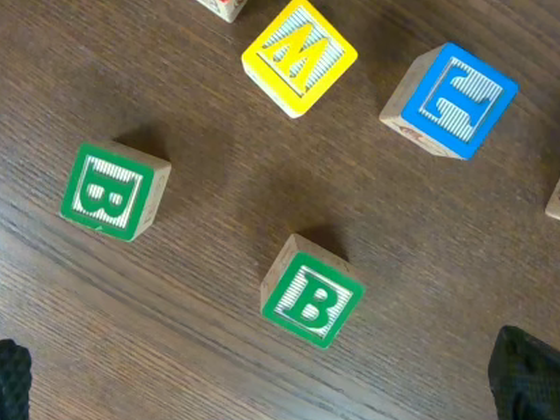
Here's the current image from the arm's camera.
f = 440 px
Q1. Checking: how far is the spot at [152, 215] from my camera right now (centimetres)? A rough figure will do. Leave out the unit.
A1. 19

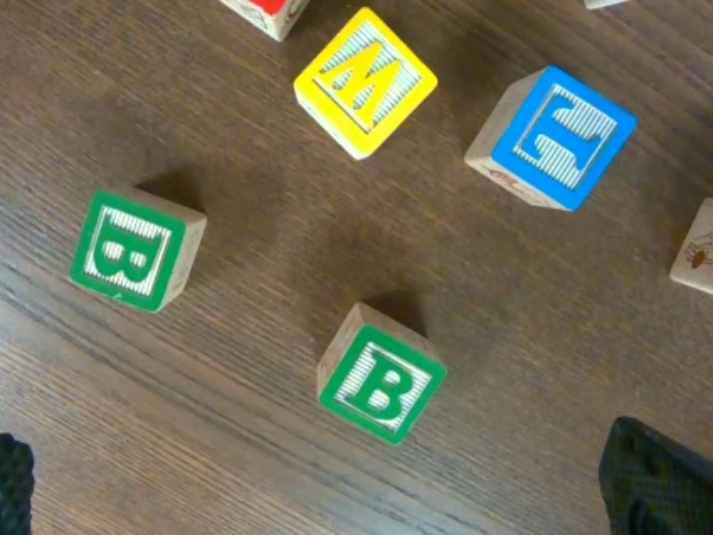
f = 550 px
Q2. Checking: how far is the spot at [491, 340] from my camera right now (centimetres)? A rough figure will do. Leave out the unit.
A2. 20

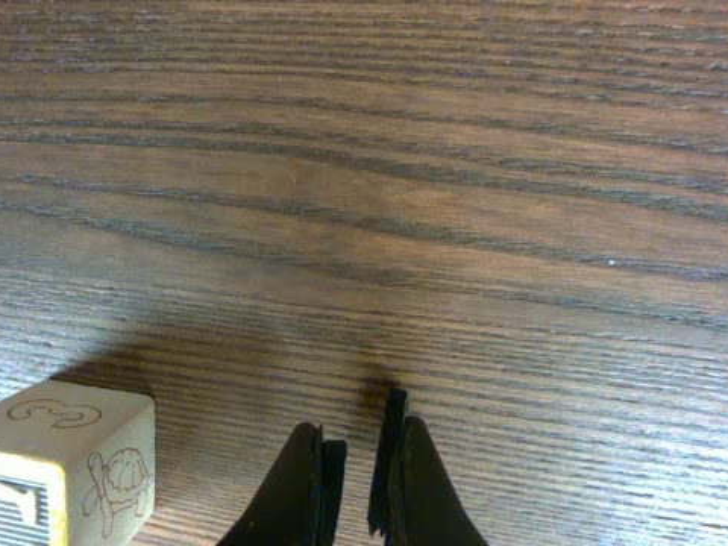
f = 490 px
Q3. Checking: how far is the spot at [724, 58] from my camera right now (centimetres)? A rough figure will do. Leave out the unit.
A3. 9

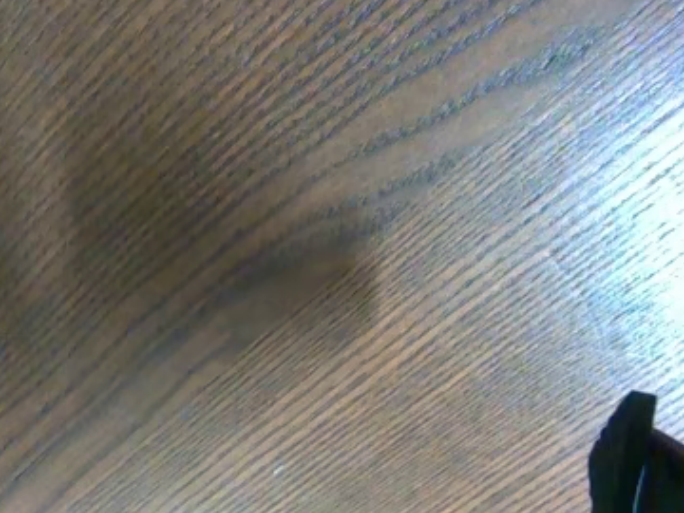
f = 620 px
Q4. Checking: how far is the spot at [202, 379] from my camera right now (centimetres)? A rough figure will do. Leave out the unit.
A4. 15

